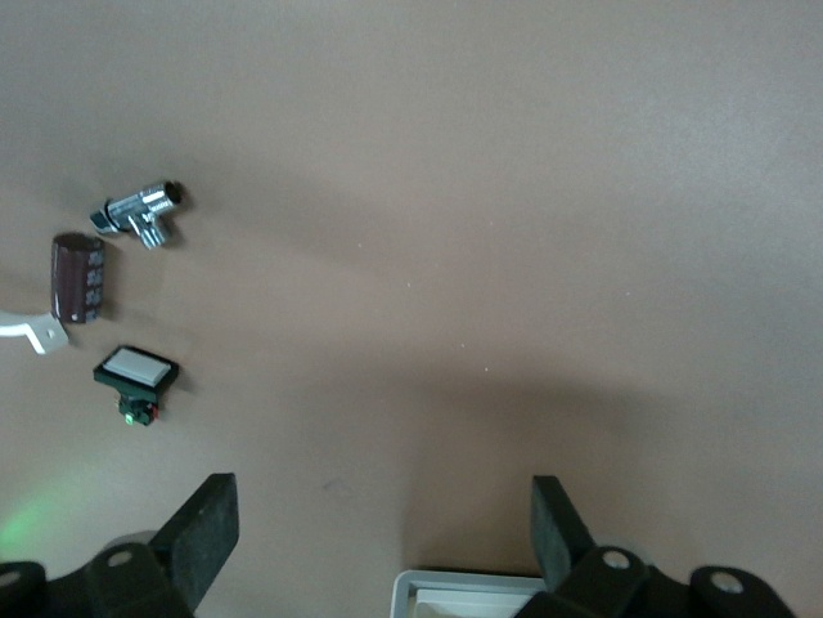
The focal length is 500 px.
wrist cam: the white curved bracket at pixel [44, 331] above or below the jaws' center line, how far
In inches, please. Answer in JSON. Count down as positive.
=> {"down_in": -1.2}
Would the gripper still be short of the white curved bracket at pixel [44, 331] after advancing 4 in in the direction it points? Answer in JSON.
=> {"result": true}
Operator check: the white curved bracket at pixel [44, 331] left or right of TCP? Answer in JSON.
=> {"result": "left"}
